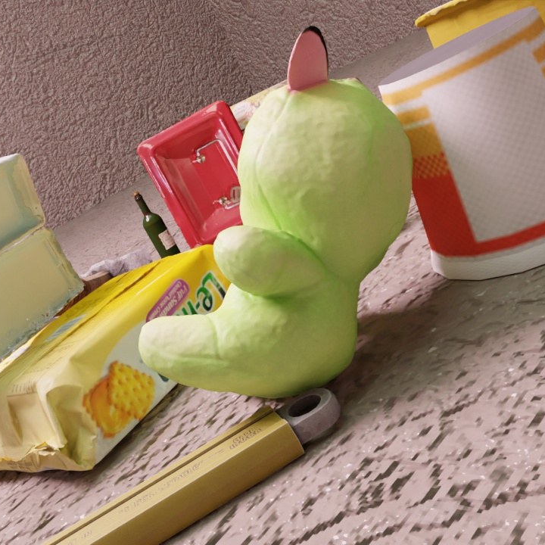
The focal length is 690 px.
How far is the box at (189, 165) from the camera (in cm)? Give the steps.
Edges: (178, 121), (236, 225)
Actual span ~ 14.7 cm
Span in the image = sqrt((236 - 178)**2 + (225 - 121)**2) = 119 px
Depth = focal length * actual span / span in the image = 690 * 14.7 / 119 = 85.2 cm
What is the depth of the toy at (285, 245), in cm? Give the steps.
Edges: (321, 32), (147, 367)
Actual span ~ 20.5 cm
Span in the image = sqrt((321 - 147)**2 + (367 - 32)**2) = 377 px
Depth = focal length * actual span / span in the image = 690 * 20.5 / 377 = 37.5 cm
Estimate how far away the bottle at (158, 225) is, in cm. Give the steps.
Edges: (135, 191), (171, 255)
Actual span ~ 8.8 cm
Span in the image = sqrt((171 - 135)**2 + (255 - 191)**2) = 73 px
Depth = focal length * actual span / span in the image = 690 * 8.8 / 73 = 83.2 cm
